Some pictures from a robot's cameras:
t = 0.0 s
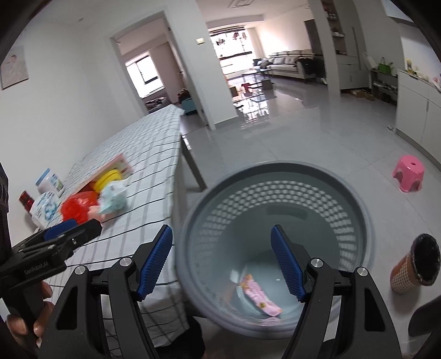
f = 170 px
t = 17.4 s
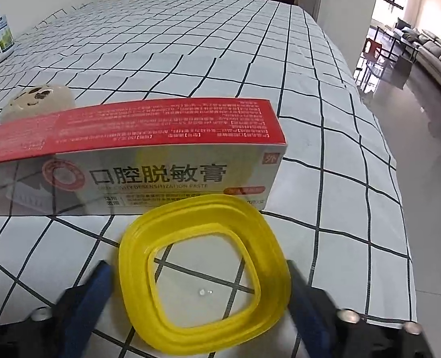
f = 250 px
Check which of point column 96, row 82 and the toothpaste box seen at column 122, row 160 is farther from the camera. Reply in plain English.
Ranking point column 96, row 82 and the toothpaste box seen at column 122, row 160 by depth, the farther comes out as point column 96, row 82.
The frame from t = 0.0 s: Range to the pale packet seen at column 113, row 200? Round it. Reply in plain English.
The estimated depth of the pale packet seen at column 113, row 200 from the camera is 25 centimetres.
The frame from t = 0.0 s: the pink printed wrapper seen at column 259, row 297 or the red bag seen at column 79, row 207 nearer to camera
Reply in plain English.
For the pink printed wrapper seen at column 259, row 297 versus the red bag seen at column 79, row 207, closer to the camera is the red bag.
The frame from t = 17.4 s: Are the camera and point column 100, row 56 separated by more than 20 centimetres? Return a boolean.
True
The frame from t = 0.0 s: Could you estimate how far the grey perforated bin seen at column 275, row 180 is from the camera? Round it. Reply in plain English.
Relative to the camera, the grey perforated bin seen at column 275, row 180 sits at a depth of 30 centimetres.
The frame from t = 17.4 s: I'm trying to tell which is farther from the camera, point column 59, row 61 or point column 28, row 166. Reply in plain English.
Seen from the camera, of point column 59, row 61 and point column 28, row 166 the further one is point column 59, row 61.
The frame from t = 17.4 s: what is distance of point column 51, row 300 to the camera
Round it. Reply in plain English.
The range from the camera to point column 51, row 300 is 10 centimetres.
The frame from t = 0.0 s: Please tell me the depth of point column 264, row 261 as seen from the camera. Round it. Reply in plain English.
Relative to the camera, point column 264, row 261 sits at a depth of 39 centimetres.
